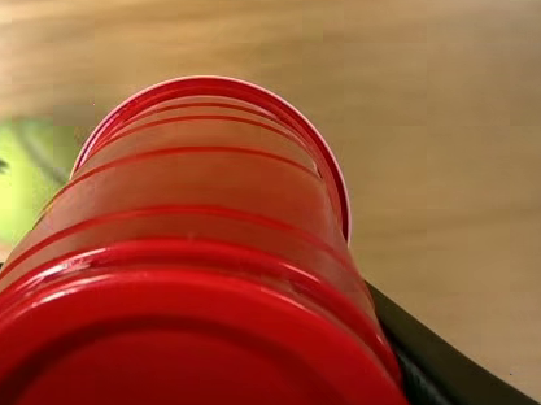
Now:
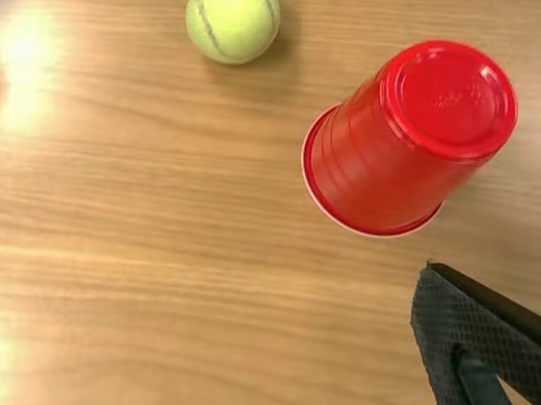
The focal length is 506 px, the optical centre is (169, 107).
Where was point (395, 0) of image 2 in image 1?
[250, 68]
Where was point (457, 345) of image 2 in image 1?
on the gripper
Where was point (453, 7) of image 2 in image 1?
[327, 61]
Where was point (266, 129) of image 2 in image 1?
hidden
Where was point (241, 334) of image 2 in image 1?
out of view
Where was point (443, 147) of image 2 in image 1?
out of view
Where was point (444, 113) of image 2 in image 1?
out of view
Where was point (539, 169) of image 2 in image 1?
[449, 276]
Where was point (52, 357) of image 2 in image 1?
out of view
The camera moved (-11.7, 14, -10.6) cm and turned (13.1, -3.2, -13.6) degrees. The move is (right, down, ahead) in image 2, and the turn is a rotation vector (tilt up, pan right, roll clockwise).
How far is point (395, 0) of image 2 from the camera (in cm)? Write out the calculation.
In image 1: (250, 68)
Lens distortion: small
Without the rotation = (250, 68) rotated by (-13.1, 3.2, 13.6) degrees = (274, 208)
Shift in y = 208 − 0 = 208 px
Pixels from centre = 208 − 107 = 101 px
Depth = (focal length × move down − pixels from centre × move ahead) / shift = (506 × 14 − 101 × (-10.6)) / 208 = (7084 − (-1070.6)) / 208 = 8154.6 / 208 = 39.2 cm
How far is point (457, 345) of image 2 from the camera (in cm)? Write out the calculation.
In image 1: it moves with the camera, so can't triangulate
Depth ≈ 8.0 cm
